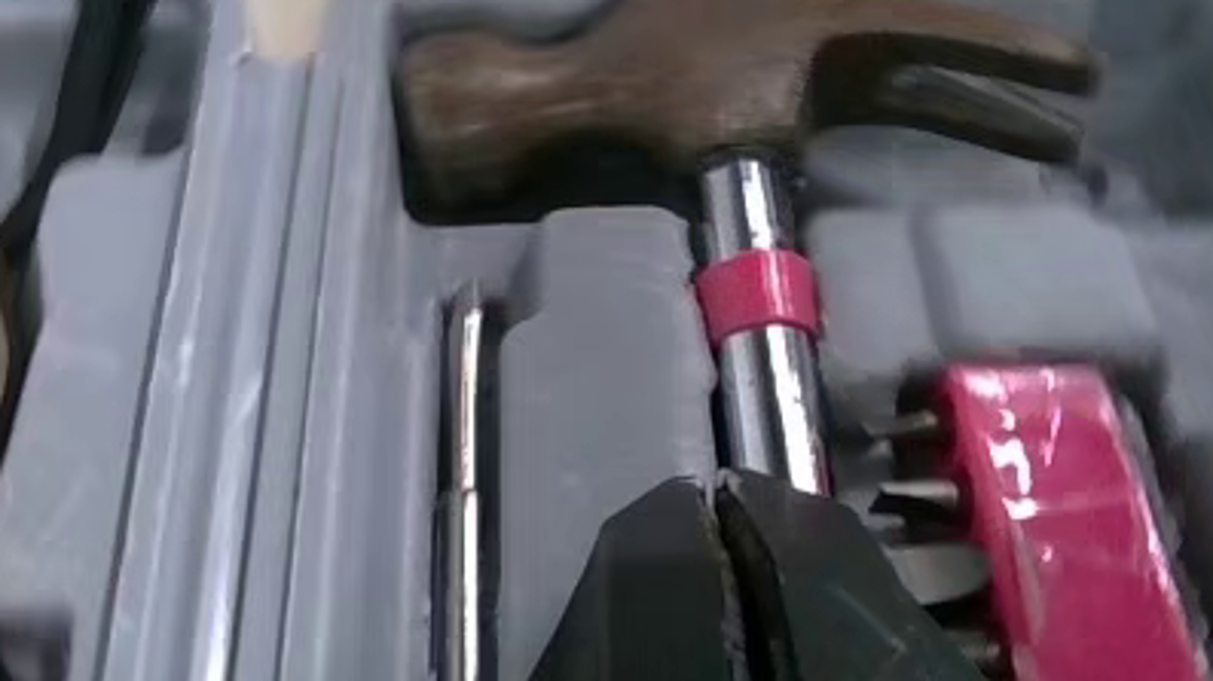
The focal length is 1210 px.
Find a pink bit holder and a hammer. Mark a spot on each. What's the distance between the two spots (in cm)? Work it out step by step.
Pink bit holder: at (1070, 575), depth ≈ 9.7 cm
Hammer: at (719, 87), depth ≈ 12.8 cm
Difference across the image ≈ 5.4 cm
Depth difference = 12.8 - 9.7 = 3.1 cm
Straight-line distance = √(difference across the image² + depth difference²) = √(5.4² + 3.1²) = 6.2 cm
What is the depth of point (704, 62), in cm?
12.9
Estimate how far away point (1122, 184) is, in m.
0.132
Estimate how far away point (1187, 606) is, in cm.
10.2
